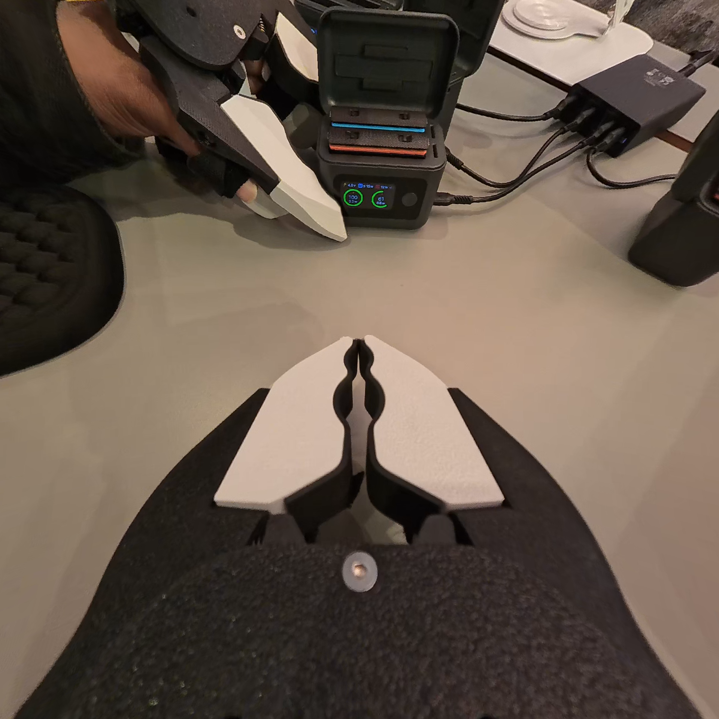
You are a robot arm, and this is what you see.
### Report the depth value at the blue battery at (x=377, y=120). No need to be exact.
Around 18 cm.

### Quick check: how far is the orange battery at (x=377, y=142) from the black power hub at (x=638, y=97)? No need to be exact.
Around 26 cm.

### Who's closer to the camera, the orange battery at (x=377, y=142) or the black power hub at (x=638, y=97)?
The orange battery.

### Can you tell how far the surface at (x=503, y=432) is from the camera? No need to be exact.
Around 8 cm.

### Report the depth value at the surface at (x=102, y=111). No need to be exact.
Around 17 cm.

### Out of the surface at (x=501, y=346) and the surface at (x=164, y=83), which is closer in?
The surface at (x=164, y=83).

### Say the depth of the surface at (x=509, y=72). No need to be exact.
Around 31 cm.

